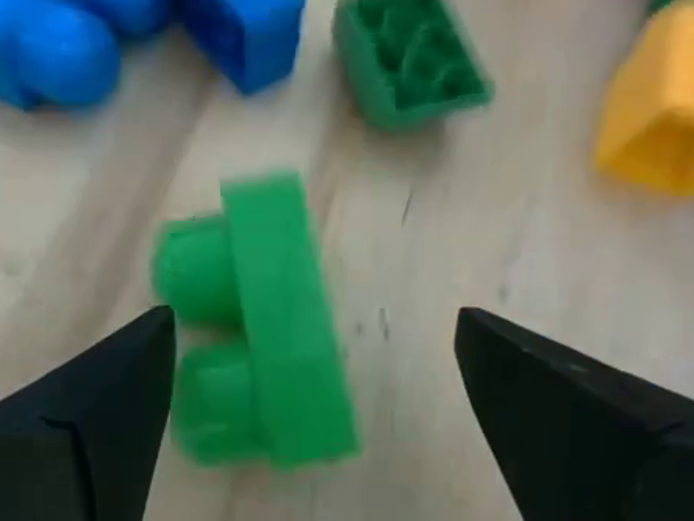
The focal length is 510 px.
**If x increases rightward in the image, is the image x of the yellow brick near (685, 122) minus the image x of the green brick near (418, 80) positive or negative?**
positive

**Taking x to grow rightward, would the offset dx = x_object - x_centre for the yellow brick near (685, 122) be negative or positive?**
positive

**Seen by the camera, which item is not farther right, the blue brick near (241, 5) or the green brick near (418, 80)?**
the blue brick

